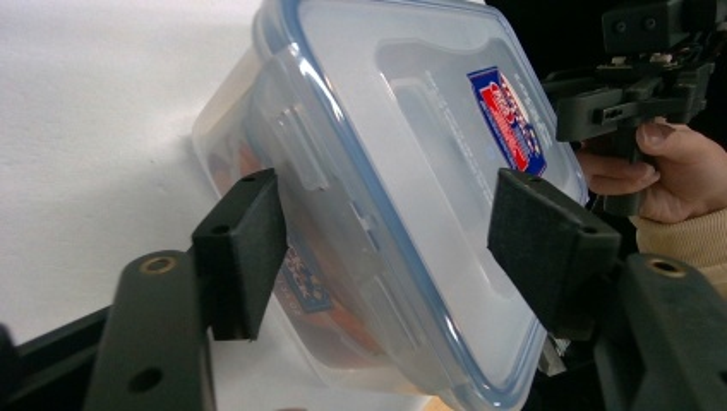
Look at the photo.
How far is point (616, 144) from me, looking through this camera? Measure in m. roughly 0.241 m
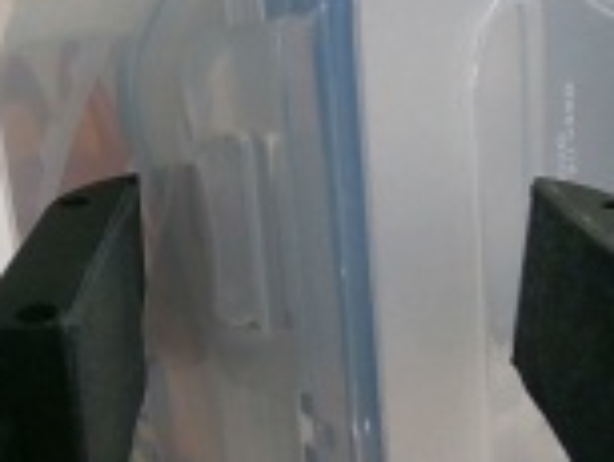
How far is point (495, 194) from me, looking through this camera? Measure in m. roughly 0.138 m
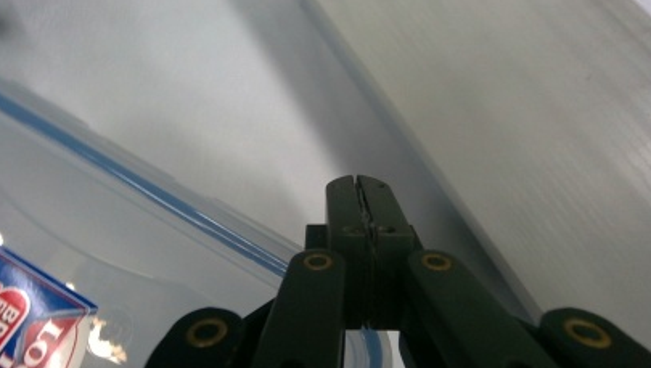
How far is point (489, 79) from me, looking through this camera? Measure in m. roughly 0.185 m
